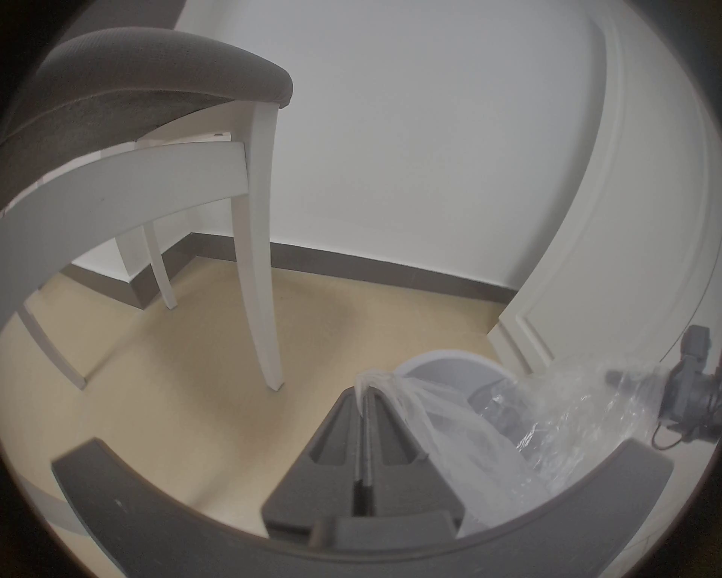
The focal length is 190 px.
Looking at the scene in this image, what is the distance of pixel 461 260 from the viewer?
65.6cm

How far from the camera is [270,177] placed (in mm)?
136

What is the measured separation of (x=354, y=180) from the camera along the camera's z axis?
1.580 ft

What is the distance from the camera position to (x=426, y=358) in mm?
184

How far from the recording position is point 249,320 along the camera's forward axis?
0.736 ft

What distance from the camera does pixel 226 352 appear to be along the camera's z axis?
0.360 metres

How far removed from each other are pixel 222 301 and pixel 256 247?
0.421 metres

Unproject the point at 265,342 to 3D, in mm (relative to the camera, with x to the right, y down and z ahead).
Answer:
(-132, 73, 246)

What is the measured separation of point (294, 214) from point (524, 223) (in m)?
0.796

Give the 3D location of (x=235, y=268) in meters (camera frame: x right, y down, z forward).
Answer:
(-0.416, -0.068, 0.574)

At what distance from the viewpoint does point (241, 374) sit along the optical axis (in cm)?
33.5

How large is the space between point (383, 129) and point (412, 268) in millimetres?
441

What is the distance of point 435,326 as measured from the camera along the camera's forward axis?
583mm

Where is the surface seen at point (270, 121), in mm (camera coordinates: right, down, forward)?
(-65, -121, 104)

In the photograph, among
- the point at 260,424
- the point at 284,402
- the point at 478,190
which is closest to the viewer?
the point at 260,424

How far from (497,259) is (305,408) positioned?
796 millimetres

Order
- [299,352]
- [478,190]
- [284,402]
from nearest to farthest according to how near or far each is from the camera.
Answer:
1. [284,402]
2. [299,352]
3. [478,190]

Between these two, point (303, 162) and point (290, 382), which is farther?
point (303, 162)

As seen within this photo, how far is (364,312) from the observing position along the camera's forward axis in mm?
565

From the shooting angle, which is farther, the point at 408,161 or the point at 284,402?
the point at 408,161

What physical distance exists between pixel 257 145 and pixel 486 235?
711 mm

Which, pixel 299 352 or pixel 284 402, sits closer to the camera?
pixel 284 402

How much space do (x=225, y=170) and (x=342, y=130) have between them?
0.440 metres
